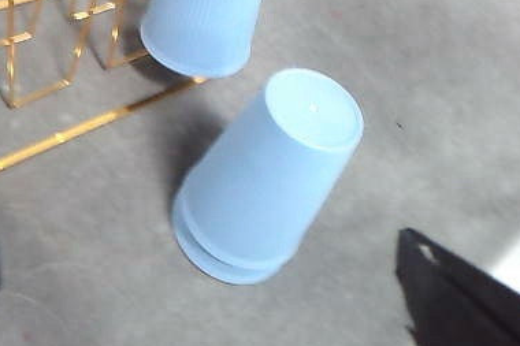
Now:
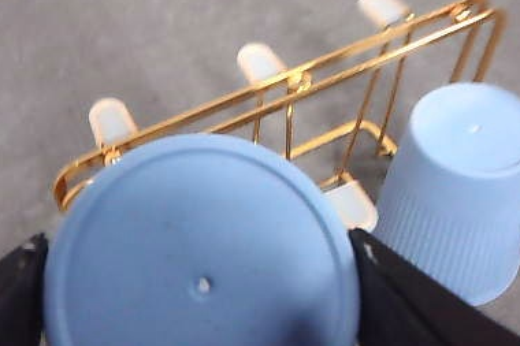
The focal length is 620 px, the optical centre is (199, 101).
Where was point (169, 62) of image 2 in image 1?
out of view
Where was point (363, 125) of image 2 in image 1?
out of view
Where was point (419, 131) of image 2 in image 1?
out of view
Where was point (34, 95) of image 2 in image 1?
out of view
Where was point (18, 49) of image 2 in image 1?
out of view
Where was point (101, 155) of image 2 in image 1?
out of view
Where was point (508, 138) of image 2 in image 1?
out of view
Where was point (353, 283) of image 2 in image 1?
moved
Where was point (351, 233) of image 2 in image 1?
on the gripper
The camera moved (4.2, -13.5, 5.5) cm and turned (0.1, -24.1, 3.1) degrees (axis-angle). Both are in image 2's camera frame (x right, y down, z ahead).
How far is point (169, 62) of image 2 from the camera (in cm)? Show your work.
Same point in image 1: out of view, so can't triangulate
Depth by eye ~ 52.3 cm
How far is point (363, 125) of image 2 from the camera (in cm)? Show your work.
Same point in image 1: out of view, so can't triangulate
Depth by eye ~ 47.4 cm
